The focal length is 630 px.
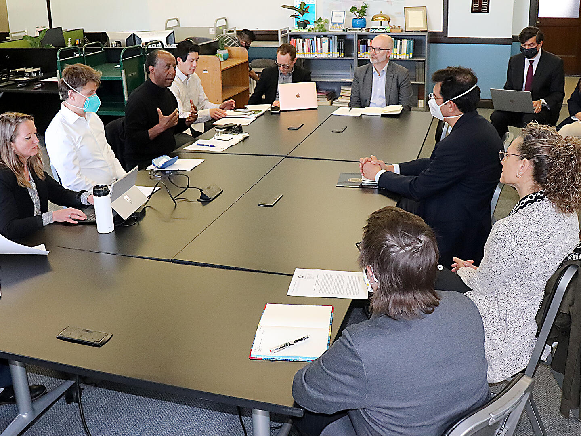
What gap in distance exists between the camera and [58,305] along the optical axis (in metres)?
2.15

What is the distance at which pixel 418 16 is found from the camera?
25.8ft

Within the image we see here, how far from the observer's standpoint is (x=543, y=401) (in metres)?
2.79

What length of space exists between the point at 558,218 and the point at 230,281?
1.20 meters

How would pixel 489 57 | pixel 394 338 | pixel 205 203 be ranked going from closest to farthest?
pixel 394 338, pixel 205 203, pixel 489 57

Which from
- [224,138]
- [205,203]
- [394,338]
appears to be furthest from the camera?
[224,138]

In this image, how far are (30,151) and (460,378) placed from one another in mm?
2219

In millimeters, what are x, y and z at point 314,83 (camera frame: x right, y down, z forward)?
(210, -1169, 5532)

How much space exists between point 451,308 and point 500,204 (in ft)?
12.6

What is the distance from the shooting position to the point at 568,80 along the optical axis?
10471 millimetres

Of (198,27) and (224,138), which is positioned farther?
(198,27)

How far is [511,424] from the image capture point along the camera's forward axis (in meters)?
1.69

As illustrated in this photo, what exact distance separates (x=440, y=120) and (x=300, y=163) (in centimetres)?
177

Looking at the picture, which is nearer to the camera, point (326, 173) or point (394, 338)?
point (394, 338)

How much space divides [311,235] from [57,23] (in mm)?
8578

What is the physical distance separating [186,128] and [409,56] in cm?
379

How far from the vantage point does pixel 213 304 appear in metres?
2.15

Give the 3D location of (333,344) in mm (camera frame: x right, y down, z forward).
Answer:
(115, 336, 1695)

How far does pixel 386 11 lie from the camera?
7.96 m

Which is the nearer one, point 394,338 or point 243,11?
point 394,338

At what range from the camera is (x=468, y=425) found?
1456mm

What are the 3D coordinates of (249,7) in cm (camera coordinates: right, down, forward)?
(-57, -291, 876)

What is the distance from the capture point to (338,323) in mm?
2013
